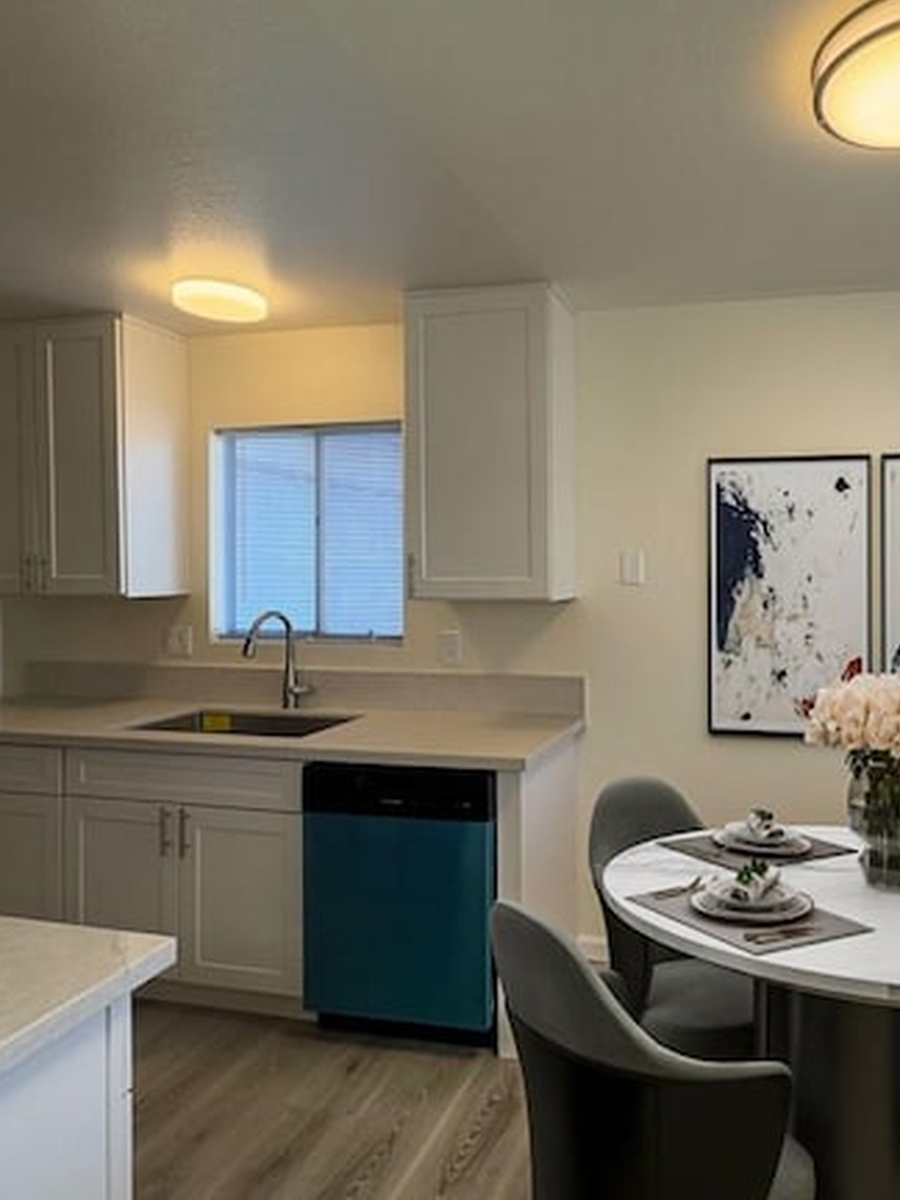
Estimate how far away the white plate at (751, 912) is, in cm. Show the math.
Opposite edges: (689, 903), (814, 908)
Physical span ≈ 22.4 cm
Span in the image = √((814 − 689)² + (908 − 903)²) = 125 px
Focal length ≈ 920 px
Distance = focal length × physical span / span in the image = 920 × 22.4 / 125 = 164.9 cm
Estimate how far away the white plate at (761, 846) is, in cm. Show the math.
Opposite edges: (711, 836), (812, 846)
Physical span ≈ 23.1 cm
Span in the image = √((812 − 711)² + (846 − 836)²) = 101 px
Distance = focal length × physical span / span in the image = 920 × 23.1 / 101 = 210.4 cm
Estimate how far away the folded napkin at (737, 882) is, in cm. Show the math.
Opposite edges: (703, 891), (778, 873)
Physical span ≈ 14.4 cm
Span in the image = √((778 − 703)² + (891 − 873)²) = 77 px
Distance = focal length × physical span / span in the image = 920 × 14.4 / 77 = 172.1 cm
